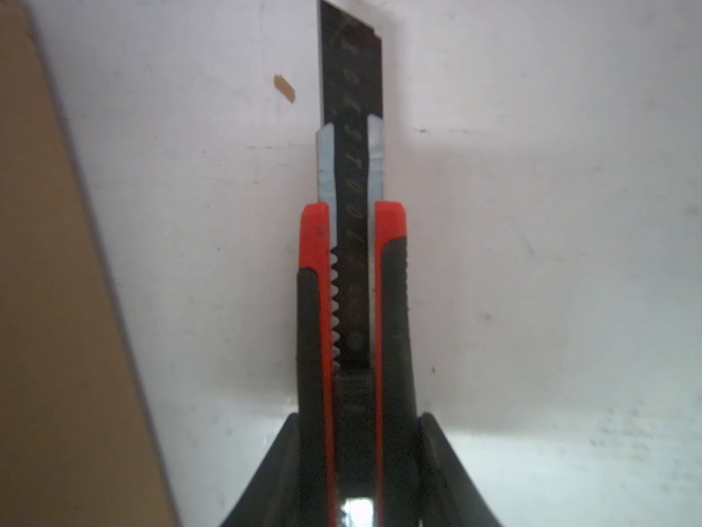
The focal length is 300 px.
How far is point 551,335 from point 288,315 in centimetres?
9.2

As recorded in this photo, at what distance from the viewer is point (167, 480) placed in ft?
0.39

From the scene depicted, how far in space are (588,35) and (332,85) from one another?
0.08m

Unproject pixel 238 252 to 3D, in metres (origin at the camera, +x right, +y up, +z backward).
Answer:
(-0.039, 0.004, -0.104)

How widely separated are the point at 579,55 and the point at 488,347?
3.65 inches

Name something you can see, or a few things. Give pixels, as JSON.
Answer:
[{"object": "red-and-black utility knife", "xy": [352, 273]}, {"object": "box wall", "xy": [9, 273]}]

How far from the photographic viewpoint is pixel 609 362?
100mm

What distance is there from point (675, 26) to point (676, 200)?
1.98 inches

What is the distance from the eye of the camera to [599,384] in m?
0.10

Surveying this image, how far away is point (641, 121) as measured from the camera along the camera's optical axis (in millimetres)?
91

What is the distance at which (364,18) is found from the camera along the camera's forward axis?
0.301 feet

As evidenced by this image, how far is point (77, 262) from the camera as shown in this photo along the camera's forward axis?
100 mm

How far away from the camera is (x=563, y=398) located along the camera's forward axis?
0.337 feet

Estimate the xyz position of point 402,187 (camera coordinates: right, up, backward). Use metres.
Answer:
(0.017, 0.024, -0.098)

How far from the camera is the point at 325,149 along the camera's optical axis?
3.24 inches
